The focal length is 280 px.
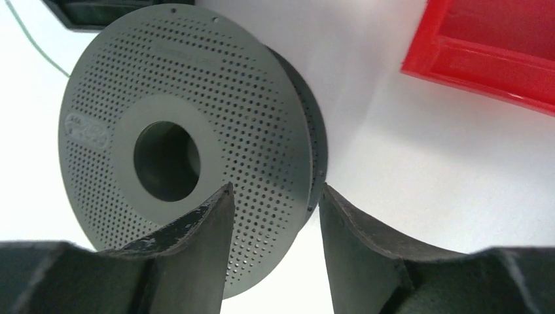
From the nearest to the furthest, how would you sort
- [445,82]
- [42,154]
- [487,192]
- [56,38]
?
[445,82] → [487,192] → [56,38] → [42,154]

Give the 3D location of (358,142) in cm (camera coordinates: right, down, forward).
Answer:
(5.9, -1.1, 21.2)

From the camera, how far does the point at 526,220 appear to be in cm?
18.5

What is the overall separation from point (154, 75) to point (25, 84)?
250 mm

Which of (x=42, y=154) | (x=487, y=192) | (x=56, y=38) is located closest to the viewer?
(x=487, y=192)

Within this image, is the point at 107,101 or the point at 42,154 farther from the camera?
the point at 42,154

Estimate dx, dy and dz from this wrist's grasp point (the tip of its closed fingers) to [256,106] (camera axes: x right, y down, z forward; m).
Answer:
(-0.012, -0.046, 0.012)

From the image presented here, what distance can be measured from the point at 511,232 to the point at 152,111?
0.254 m

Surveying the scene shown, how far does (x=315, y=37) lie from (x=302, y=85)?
0.122 feet

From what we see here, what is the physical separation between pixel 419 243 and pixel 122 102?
197mm

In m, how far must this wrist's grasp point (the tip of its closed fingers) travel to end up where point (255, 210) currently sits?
0.029

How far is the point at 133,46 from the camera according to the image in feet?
0.606

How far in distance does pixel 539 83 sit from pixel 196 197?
20.3cm

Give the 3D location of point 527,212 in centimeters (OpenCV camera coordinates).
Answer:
(16.4, 3.7, 18.5)

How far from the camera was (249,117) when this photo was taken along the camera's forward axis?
16.4 centimetres

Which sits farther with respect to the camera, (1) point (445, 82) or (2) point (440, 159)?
(2) point (440, 159)

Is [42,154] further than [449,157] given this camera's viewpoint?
Yes

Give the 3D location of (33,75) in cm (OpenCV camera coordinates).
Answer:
(-27.5, -9.1, 31.2)

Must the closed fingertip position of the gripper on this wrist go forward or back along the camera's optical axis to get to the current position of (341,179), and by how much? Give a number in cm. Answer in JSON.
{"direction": "forward", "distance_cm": 7.0}

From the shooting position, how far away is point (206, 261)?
0.281 ft

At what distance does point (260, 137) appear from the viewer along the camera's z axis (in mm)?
164

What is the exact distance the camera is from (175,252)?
6.5 cm

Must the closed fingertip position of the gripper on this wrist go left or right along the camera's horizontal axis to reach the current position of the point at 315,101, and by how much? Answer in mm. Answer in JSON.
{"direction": "right", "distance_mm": 29}

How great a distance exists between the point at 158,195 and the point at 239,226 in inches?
2.56

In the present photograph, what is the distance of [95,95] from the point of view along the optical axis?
199 millimetres

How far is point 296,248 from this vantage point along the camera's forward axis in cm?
23.8

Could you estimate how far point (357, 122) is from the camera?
0.211 meters
